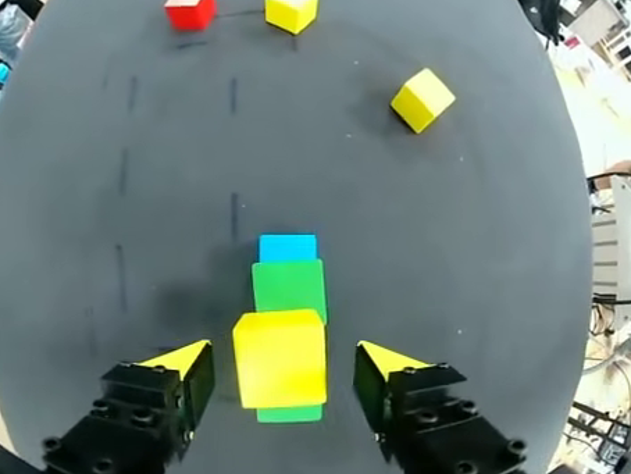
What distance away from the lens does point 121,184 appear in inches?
6.74

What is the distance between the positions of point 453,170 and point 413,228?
0.059 meters

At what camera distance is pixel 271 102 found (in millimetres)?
189

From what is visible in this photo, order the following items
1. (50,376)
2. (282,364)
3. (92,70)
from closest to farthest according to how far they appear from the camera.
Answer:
(282,364) → (50,376) → (92,70)

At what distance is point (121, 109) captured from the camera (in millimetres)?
174

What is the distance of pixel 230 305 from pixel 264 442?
0.107m

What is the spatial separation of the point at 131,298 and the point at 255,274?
0.366ft

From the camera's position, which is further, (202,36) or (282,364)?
(202,36)

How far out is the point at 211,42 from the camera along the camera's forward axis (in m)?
0.187

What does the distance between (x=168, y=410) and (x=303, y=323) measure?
53 millimetres

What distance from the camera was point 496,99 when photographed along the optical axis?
0.216 meters

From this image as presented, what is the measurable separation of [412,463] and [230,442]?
0.559ft

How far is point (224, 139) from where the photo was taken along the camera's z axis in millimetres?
183

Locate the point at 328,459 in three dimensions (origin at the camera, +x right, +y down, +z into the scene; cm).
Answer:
(1.5, 16.8, 17.5)

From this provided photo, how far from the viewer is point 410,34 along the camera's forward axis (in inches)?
8.26

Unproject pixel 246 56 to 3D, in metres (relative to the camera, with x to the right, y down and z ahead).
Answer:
(-0.049, -0.139, 0.189)

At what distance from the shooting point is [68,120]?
16.7cm

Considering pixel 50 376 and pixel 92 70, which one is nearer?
pixel 50 376

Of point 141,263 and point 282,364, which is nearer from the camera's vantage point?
point 282,364

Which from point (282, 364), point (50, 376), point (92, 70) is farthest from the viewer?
point (92, 70)

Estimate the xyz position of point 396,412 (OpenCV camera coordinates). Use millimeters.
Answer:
(24, 49, 69)

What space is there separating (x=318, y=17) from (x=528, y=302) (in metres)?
0.305

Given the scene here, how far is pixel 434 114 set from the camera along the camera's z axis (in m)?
0.170
